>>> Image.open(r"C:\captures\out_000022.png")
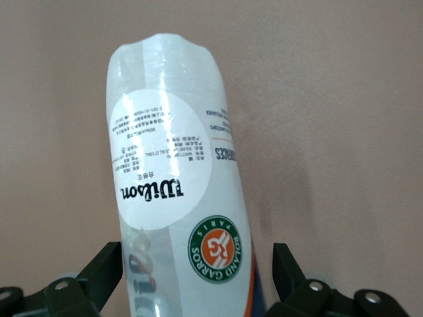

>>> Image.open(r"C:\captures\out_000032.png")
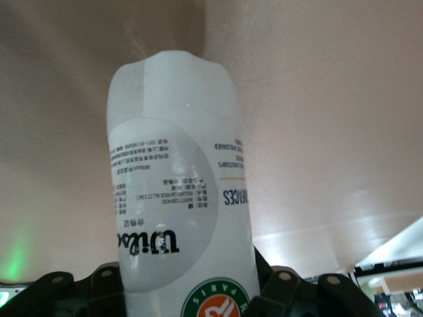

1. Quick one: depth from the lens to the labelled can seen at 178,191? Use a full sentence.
From the viewpoint of this photo, the labelled can seen at 178,191 is 10.5 cm away.
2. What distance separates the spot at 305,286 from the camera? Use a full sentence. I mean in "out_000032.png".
The estimated depth of the spot at 305,286 from the camera is 11.2 cm.
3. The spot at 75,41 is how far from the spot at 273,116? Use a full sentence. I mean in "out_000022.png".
Going straight from the spot at 273,116 to the spot at 75,41 covers 19.3 cm.
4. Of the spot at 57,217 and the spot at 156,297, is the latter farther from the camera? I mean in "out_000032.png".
No
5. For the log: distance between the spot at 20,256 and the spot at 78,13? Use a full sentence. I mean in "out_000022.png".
The segment joining the spot at 20,256 and the spot at 78,13 has a length of 22.3 cm.
